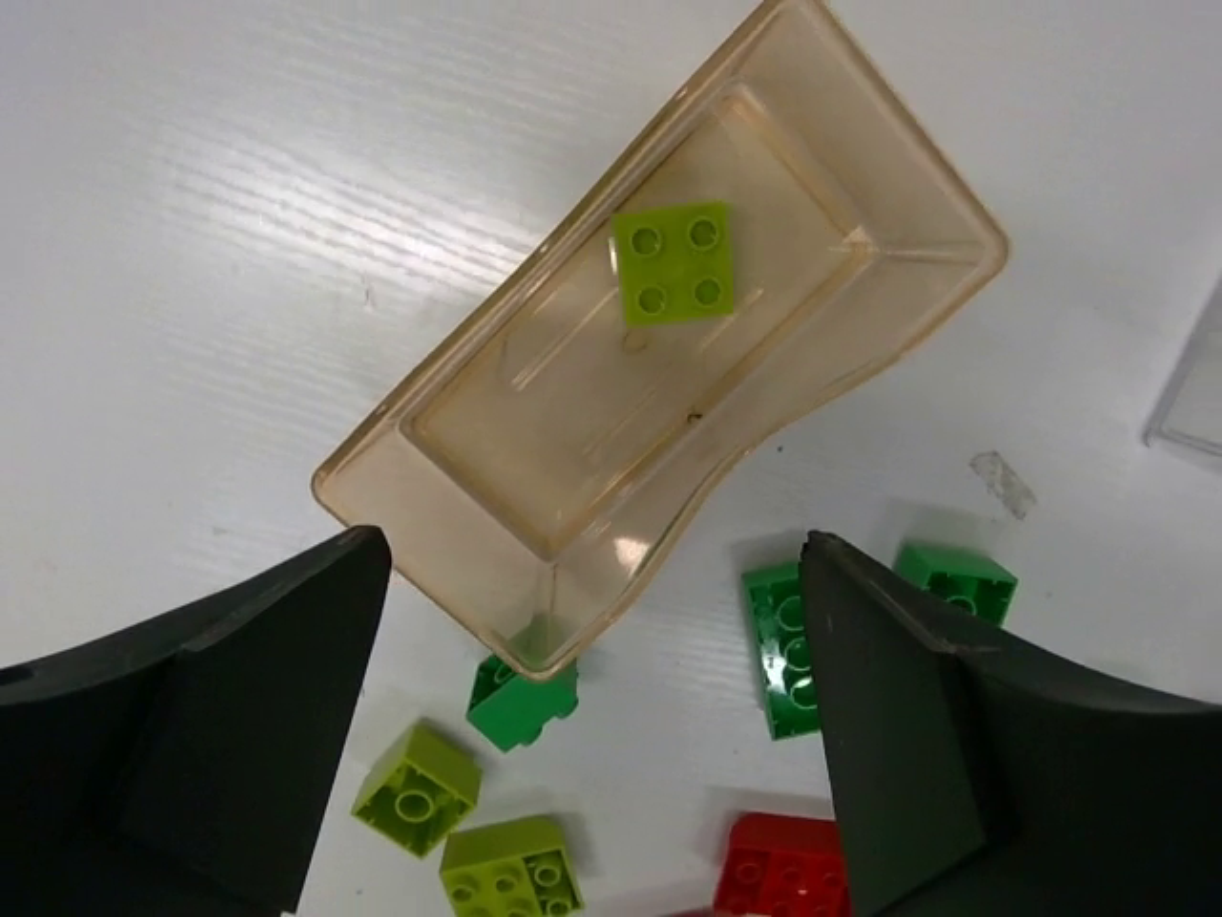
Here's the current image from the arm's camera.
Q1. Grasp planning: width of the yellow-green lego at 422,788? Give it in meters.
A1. about 0.035 meters

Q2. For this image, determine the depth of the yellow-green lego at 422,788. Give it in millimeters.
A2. about 258 millimeters

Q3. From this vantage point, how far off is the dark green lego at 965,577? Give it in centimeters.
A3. about 24.3 centimeters

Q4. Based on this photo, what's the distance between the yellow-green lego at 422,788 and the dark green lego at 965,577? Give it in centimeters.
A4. about 19.6 centimeters

